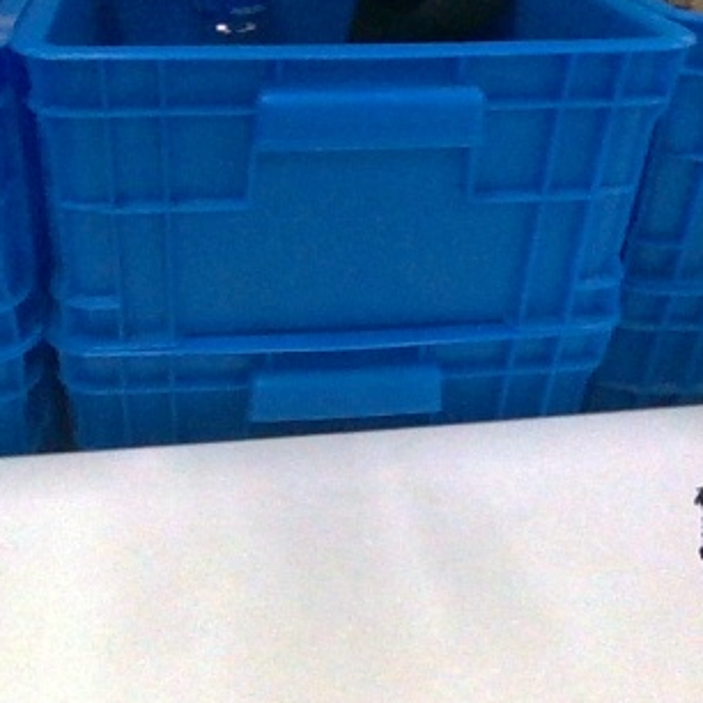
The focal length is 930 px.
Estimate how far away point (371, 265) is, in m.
0.471
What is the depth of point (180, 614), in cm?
39.8
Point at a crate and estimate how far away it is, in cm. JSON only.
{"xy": [308, 182], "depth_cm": 44.0}
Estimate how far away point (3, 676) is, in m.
0.370
